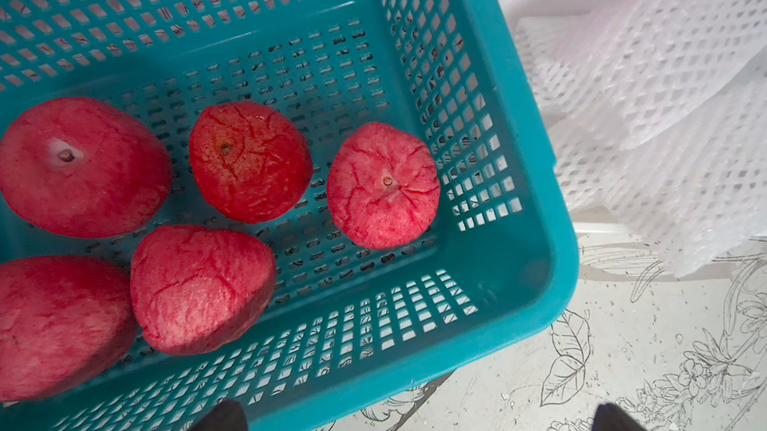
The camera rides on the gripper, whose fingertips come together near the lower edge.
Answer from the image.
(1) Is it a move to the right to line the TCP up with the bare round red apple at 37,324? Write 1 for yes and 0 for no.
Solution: 0
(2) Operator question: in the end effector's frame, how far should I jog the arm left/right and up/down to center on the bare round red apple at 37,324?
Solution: 7.2 inches to the left, 1.6 inches down
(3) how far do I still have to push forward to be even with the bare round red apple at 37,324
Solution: 3.0 inches
